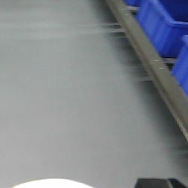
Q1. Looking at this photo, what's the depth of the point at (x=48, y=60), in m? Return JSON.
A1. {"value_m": 2.075}

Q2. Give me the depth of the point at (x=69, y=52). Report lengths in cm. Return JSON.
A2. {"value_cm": 216.1}

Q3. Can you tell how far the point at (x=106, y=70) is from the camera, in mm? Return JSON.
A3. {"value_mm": 2086}

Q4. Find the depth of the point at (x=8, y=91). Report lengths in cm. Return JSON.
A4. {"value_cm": 182.8}

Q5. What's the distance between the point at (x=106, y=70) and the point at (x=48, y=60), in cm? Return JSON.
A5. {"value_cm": 33.1}

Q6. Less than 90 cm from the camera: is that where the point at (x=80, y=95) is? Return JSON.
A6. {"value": false}

